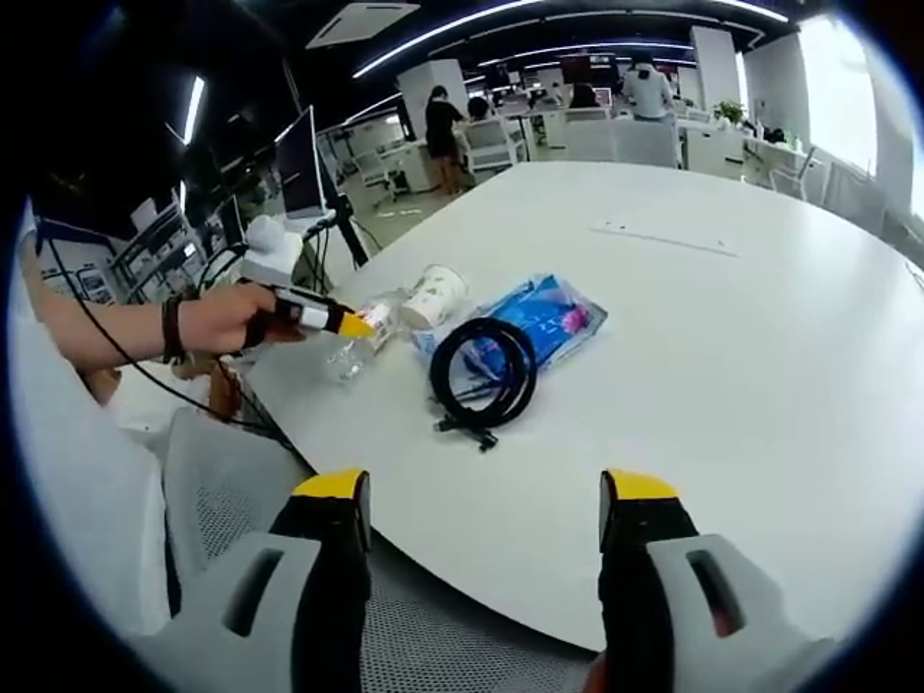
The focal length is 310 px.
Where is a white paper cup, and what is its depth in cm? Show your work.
Position in the image: (441, 289)
Endpoints: (415, 330), (452, 272)
Apparent size = sqrt((452 - 415)^2 + (330 - 272)^2) = 69 px
Physical size: about 9.2 cm
Distance = focal length * physical size / apparent size = 310 * 9.2 / 69 = 41.3 cm
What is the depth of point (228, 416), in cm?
56.8
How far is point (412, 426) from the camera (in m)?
0.309
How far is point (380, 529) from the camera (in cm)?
22.8
